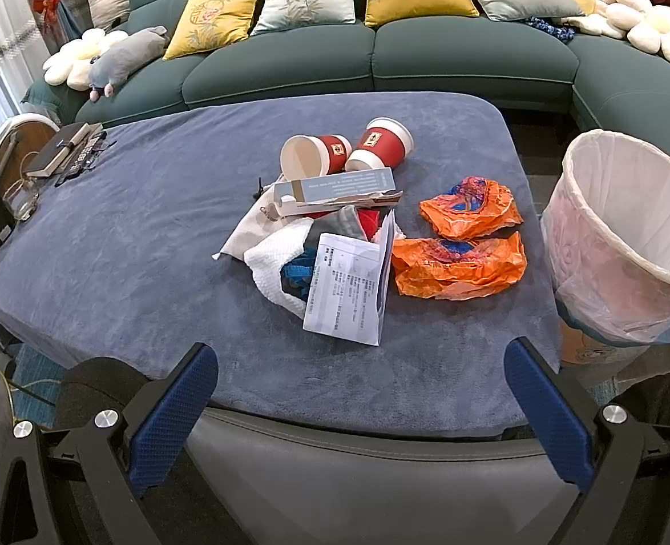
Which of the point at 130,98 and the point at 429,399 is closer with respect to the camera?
the point at 429,399

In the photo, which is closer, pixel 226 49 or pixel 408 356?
pixel 408 356

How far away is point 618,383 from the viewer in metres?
0.606

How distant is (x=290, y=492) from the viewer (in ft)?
0.823

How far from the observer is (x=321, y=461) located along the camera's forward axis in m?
0.263

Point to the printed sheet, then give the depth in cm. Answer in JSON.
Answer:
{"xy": [351, 288], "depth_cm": 34.4}

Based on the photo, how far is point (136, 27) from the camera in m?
1.352

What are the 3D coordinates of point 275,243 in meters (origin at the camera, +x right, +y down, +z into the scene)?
(-0.061, -0.030, 0.357)

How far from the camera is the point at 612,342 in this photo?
0.297 metres

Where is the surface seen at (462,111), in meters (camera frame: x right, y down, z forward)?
(0.226, -0.284, 0.550)

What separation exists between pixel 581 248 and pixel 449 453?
23.5 cm

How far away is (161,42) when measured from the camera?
49.10 inches

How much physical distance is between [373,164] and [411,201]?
68mm

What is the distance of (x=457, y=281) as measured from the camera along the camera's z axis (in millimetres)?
337

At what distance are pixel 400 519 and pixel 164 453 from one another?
225 millimetres

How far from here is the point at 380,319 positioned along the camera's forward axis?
0.343 metres

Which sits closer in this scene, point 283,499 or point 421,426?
point 283,499

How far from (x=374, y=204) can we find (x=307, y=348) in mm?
185
